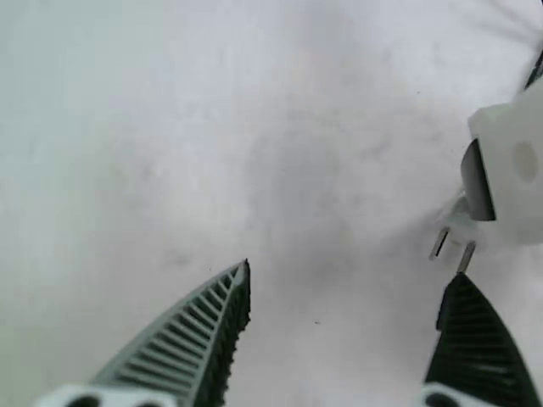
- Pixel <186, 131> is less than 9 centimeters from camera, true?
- Nope
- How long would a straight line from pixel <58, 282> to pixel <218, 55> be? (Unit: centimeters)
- About 13.1 centimeters, straight-line.
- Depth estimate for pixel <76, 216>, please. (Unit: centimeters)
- 18.3 centimeters.
